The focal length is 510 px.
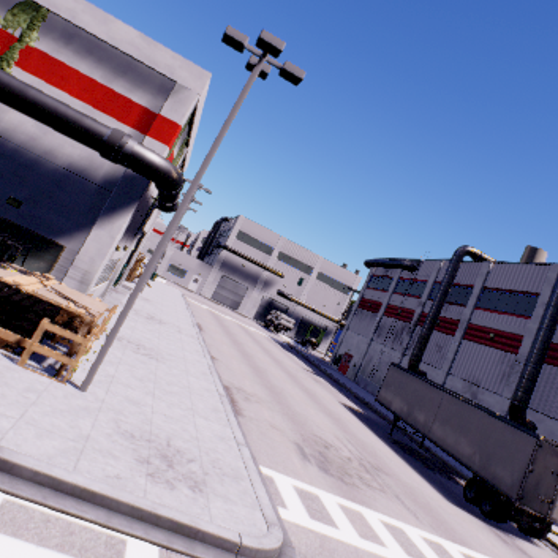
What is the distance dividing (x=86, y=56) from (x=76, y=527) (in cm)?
1681

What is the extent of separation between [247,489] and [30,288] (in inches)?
274

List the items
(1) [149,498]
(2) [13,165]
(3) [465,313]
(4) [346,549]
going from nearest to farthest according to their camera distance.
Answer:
(1) [149,498]
(4) [346,549]
(2) [13,165]
(3) [465,313]

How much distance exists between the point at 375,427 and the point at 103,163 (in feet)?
74.4

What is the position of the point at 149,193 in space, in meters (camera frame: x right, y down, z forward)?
(-6.18, -4.24, 24.63)

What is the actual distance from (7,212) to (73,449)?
1215 centimetres

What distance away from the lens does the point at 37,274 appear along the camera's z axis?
15.4 metres

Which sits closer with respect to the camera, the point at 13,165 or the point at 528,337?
the point at 13,165

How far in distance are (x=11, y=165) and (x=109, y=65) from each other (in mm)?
5148

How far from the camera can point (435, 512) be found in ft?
61.7

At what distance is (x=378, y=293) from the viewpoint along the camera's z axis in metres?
61.3

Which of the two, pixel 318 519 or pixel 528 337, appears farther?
pixel 528 337

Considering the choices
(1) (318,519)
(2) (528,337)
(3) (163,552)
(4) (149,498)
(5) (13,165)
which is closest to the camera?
(3) (163,552)

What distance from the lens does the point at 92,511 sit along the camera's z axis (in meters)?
8.60

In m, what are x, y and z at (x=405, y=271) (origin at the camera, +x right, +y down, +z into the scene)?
(14.57, -1.11, 57.04)

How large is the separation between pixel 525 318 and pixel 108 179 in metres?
30.1

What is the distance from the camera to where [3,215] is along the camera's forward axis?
61.7 feet

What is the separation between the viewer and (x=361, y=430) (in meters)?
28.7

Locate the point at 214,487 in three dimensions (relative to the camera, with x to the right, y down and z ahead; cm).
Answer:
(-126, 416, 1110)

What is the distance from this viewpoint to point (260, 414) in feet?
68.4

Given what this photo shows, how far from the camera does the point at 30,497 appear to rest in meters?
8.23

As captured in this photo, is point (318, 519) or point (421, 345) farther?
point (421, 345)

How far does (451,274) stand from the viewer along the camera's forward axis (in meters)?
44.5
